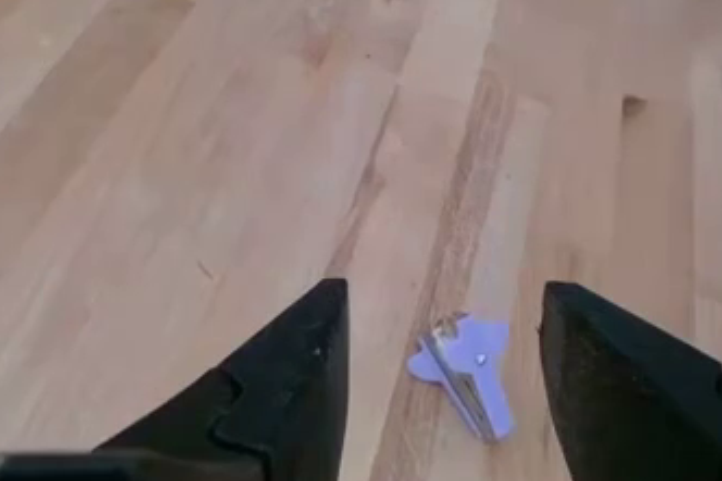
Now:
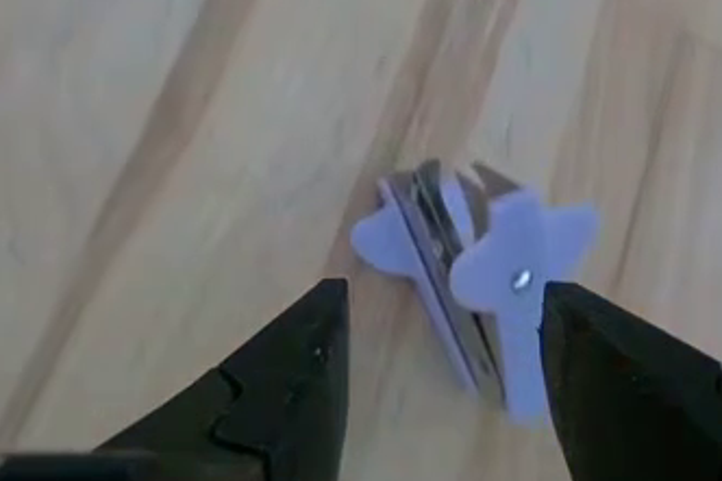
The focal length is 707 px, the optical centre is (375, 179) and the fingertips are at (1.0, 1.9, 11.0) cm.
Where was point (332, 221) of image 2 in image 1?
[398, 362]
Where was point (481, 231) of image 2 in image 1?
[457, 335]
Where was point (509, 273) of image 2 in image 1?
[474, 354]
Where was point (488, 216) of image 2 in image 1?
[456, 329]
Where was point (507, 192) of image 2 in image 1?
[464, 316]
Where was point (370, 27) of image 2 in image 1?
[404, 269]
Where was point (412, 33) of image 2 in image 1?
[426, 269]
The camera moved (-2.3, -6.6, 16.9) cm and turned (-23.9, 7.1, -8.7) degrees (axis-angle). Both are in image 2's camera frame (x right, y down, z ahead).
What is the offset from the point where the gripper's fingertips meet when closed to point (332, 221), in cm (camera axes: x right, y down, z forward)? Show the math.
Same point in image 1: (398, 362)
Lens distortion: small
With the camera's turn undone = (398, 362) rotated by (23.9, -7.1, 8.7) degrees = (305, 58)
Disparity in y = 58 - 221 = -163 px
Pixels from centre = 58 - 179 = -121 px
Depth = (focal length * move down - pixels from centre * move ahead) / disparity = (707 * (-6.6) - (-121) * 16.9) / (-163) = (-4666.2 - (-2044.9)) / (-163) = -2621.3 / (-163) = 16.1 cm
Right of the camera = (x - centre x) * depth / focal length = (332 - 375) * 16.1 / 707 = -1.0 cm
Down from the camera = (y - centre y) * depth / focal length = (221 - 179) * 16.1 / 707 = 1.0 cm
Offset = (right, down, depth) - fingertips = (-1.0, 1.0, 16.1) - (1.0, 1.9, 11.0) = (-2.0, -0.9, 5.1) cm
Is that point where the fingertips would close? no
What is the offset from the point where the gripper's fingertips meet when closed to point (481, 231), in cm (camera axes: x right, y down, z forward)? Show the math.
Same point in image 1: (457, 335)
Lens distortion: small
With the camera's turn undone = (457, 335) rotated by (23.9, -7.1, 8.7) degrees = (366, 40)
Disparity in y = 40 - 231 = -191 px
Pixels from centre = 40 - 179 = -139 px
Depth = (focal length * move down - pixels from centre * move ahead) / disparity = (707 * (-6.6) - (-139) * 16.9) / (-191) = (-4666.2 - (-2349.1)) / (-191) = -2317.1 / (-191) = 12.1 cm
Right of the camera = (x - centre x) * depth / focal length = (481 - 375) * 12.1 / 707 = 1.8 cm
Down from the camera = (y - centre y) * depth / focal length = (231 - 179) * 12.1 / 707 = 0.9 cm
Offset = (right, down, depth) - fingertips = (1.8, 0.9, 12.1) - (1.0, 1.9, 11.0) = (0.8, -1.0, 1.1) cm
Is that point where the fingertips would close? maybe
